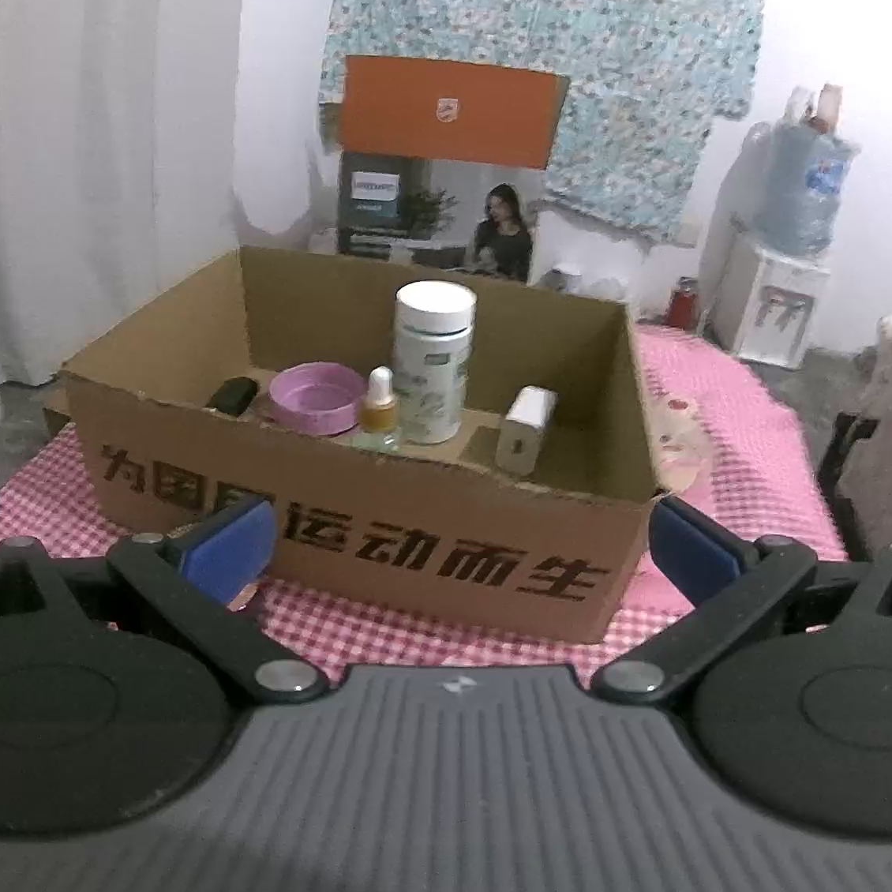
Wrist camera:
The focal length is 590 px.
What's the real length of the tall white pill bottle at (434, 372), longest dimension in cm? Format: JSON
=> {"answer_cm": 11.8}
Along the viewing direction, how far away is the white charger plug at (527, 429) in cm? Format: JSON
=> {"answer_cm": 40.2}
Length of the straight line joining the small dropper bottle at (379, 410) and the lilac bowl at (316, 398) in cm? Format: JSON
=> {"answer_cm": 8.1}
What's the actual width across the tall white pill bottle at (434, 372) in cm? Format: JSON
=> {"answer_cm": 5.2}
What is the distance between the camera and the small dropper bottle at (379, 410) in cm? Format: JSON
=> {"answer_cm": 39.0}
